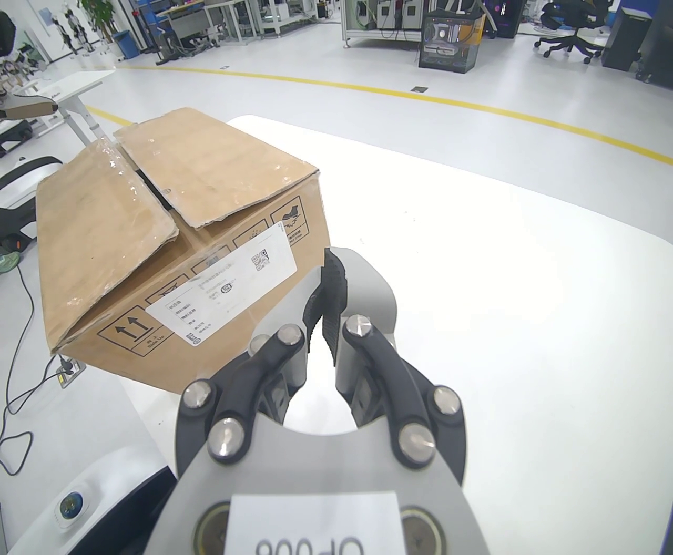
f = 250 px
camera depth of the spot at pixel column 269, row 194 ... 0.208 metres
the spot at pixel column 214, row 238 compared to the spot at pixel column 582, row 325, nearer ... the spot at pixel column 214, row 238
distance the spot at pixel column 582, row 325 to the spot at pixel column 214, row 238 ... 0.392 metres
